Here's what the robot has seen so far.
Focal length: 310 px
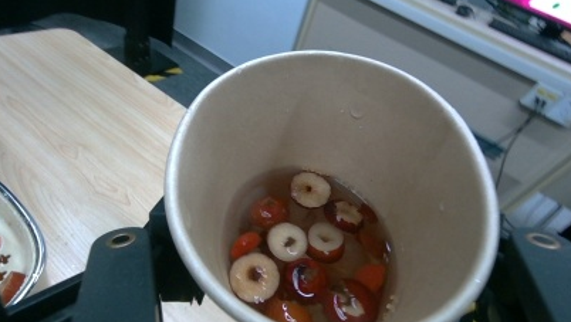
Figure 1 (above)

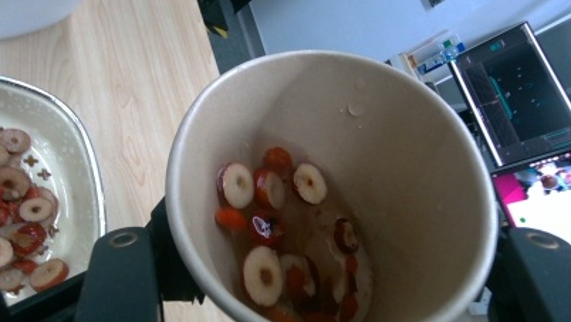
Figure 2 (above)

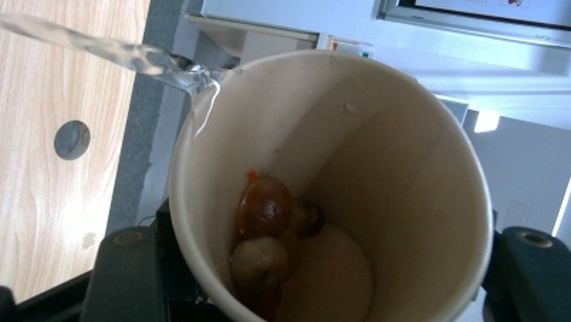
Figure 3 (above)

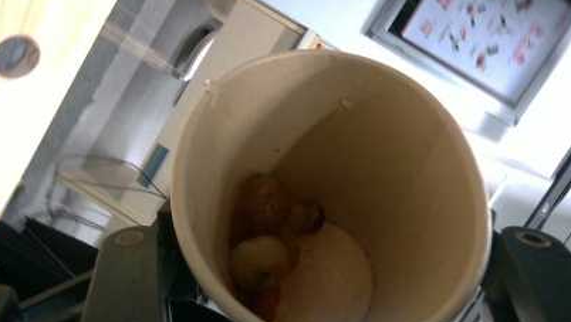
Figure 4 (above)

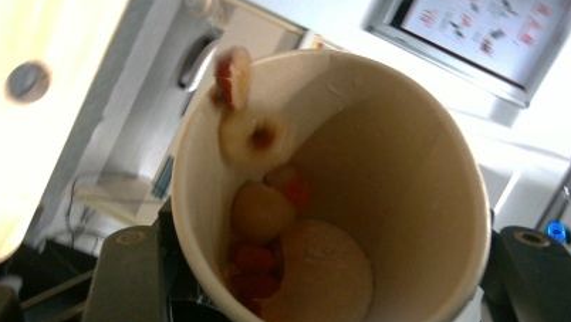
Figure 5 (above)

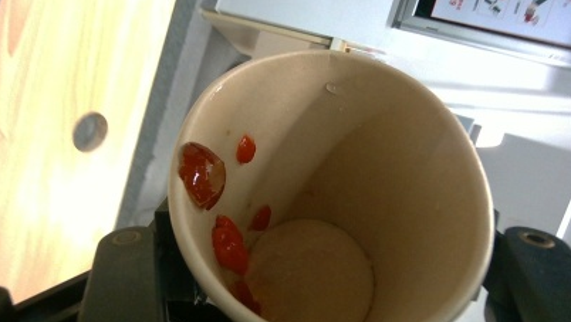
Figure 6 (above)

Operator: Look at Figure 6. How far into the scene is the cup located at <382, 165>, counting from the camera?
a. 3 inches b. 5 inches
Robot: b. 5 inches
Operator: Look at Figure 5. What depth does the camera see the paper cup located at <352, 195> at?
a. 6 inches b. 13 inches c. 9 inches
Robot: a. 6 inches
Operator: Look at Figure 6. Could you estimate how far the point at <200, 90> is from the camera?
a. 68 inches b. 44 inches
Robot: a. 68 inches
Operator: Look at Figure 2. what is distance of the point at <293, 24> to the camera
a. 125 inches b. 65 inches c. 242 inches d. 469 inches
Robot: b. 65 inches
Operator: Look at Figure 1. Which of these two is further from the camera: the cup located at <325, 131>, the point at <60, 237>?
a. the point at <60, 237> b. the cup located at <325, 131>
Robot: a. the point at <60, 237>
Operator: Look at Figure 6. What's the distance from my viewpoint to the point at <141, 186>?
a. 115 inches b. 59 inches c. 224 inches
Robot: b. 59 inches
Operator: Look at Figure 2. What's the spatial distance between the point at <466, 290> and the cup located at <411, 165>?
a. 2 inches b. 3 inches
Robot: a. 2 inches
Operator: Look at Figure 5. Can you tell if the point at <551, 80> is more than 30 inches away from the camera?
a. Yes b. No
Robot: a. Yes
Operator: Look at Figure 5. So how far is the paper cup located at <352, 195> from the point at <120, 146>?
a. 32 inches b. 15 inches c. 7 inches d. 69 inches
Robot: d. 69 inches
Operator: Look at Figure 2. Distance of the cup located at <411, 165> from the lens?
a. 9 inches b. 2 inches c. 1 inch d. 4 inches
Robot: d. 4 inches
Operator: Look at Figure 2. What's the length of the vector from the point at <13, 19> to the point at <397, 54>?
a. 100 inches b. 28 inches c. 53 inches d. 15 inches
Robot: c. 53 inches
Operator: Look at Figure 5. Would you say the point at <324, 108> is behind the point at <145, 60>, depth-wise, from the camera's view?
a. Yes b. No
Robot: b. No
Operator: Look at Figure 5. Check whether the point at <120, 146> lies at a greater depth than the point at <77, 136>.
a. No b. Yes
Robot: b. Yes
